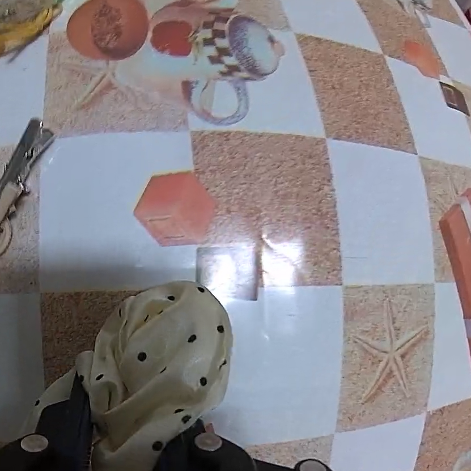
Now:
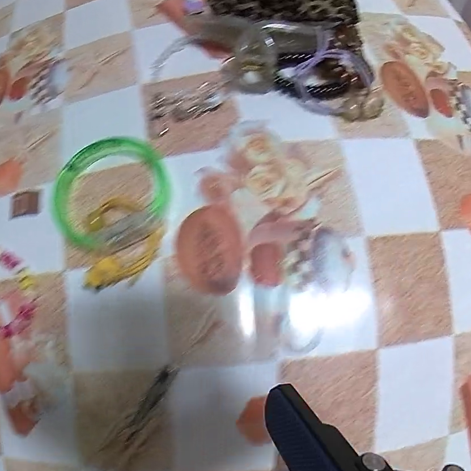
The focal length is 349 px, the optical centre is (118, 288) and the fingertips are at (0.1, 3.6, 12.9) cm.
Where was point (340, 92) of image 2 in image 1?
out of view
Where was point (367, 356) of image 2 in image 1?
[313, 144]
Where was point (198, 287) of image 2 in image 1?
[88, 54]
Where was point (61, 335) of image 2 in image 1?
out of view
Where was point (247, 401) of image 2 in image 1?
[149, 180]
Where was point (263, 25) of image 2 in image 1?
out of view
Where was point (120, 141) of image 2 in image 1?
out of view
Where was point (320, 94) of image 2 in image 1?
out of view
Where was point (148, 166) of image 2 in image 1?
out of view
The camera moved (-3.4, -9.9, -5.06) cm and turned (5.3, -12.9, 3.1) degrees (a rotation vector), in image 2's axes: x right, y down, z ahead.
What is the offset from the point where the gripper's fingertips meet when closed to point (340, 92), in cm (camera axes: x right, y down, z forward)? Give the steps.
Same point in image 1: out of view, so can't triangulate
Depth ≈ 17.2 cm
Right of the camera ≈ 15.0 cm
Down from the camera ≈ -13.3 cm
Offset = (right, down, depth) - fingertips = (15.0, -13.3, 17.2) - (0.1, 3.6, 12.9) = (14.9, -16.9, 4.3) cm
Would closing now pinch that exact spot? no
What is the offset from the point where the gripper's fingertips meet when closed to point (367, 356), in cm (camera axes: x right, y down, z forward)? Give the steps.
Same point in image 1: (313, 144)
Lens distortion: too large to triangulate
Depth ≈ 16.3 cm
Right of the camera ≈ 14.6 cm
Down from the camera ≈ 4.0 cm
Offset = (right, down, depth) - fingertips = (14.6, 4.0, 16.3) - (0.1, 3.6, 12.9) = (14.5, 0.4, 3.4) cm
Would closing now pinch that exact spot? no
